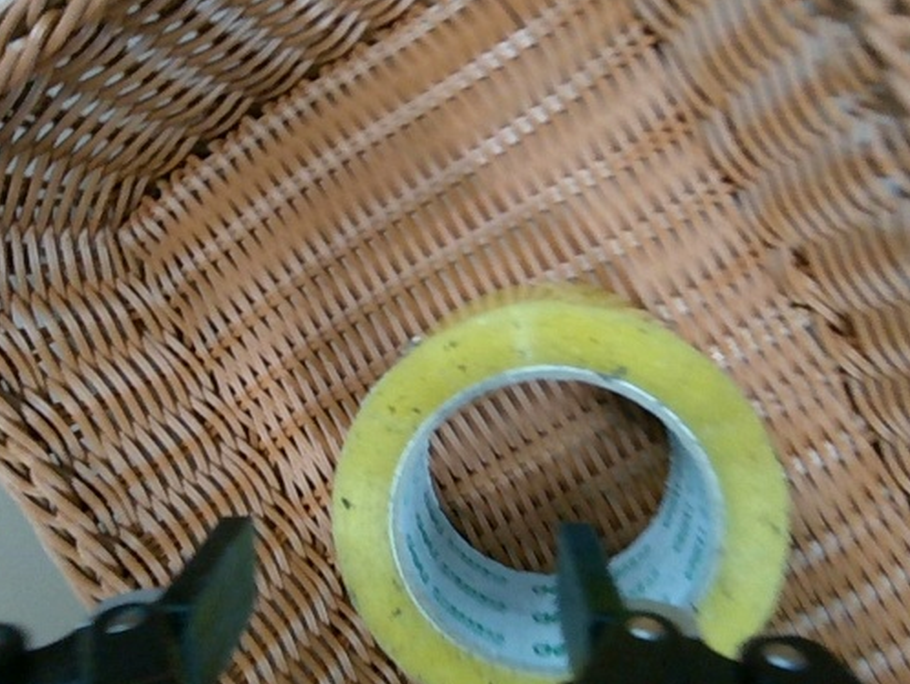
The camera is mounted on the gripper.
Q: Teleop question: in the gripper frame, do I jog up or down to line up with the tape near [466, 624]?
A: down
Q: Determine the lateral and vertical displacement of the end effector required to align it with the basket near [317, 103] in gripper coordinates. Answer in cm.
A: 3 cm to the left, then 12 cm up
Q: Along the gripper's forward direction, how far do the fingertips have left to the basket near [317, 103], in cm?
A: ~6 cm
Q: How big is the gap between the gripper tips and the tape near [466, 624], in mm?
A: ~40 mm
